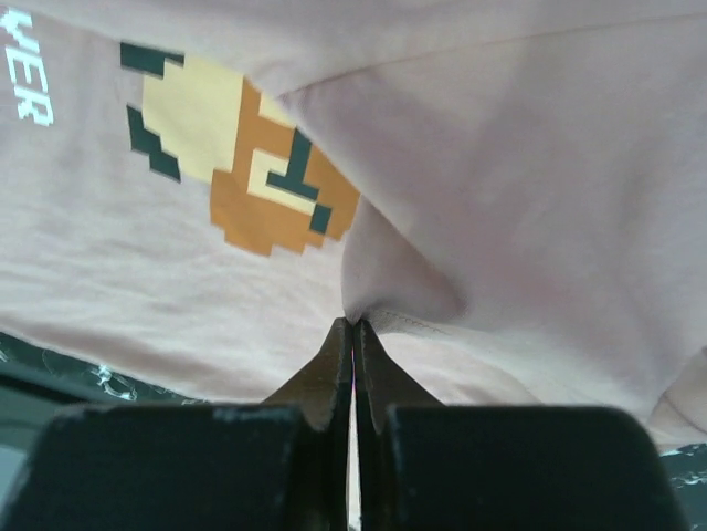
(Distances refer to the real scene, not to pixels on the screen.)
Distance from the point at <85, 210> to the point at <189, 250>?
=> around 2.0 inches
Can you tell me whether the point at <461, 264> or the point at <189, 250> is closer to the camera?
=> the point at <461, 264>
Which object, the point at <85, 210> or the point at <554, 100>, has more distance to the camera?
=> the point at <85, 210>
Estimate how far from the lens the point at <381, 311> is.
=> around 6.4 inches
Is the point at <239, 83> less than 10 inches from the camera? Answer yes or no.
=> yes
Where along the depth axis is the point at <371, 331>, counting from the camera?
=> around 5.1 inches
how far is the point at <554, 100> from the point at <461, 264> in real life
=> around 2.5 inches
